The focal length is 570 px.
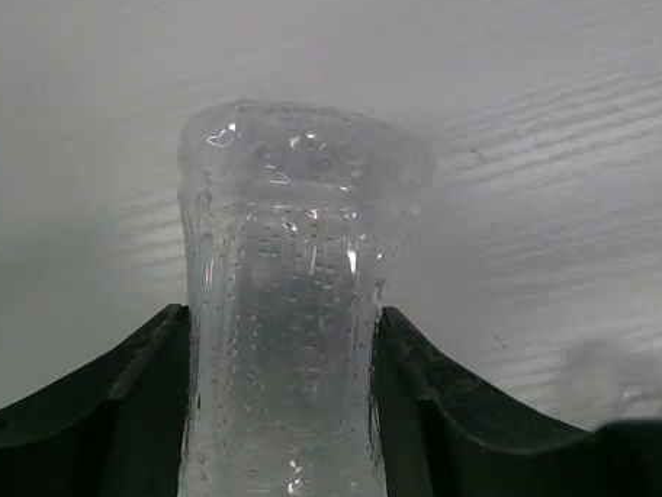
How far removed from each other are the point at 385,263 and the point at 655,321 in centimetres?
8.4

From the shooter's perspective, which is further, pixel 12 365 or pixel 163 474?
pixel 12 365

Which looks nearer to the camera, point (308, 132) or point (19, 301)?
point (308, 132)

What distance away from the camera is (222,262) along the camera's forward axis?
15.9cm

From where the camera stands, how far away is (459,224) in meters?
0.175

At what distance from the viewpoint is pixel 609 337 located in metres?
0.175

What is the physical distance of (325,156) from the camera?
160 millimetres

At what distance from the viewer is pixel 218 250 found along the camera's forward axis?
159 mm

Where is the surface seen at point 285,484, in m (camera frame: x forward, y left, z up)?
(0.163, 0.013, -0.068)

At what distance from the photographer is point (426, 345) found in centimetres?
11.3

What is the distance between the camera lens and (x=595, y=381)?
6.95 inches

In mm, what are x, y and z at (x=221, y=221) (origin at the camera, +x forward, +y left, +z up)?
(160, 31, 8)

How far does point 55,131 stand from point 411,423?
15.2cm

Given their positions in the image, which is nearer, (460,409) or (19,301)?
(460,409)

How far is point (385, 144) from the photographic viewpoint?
0.172 metres

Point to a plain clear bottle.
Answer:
(293, 188)

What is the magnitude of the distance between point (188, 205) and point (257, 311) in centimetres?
4.0

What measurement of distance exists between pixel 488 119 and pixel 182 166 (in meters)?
0.095
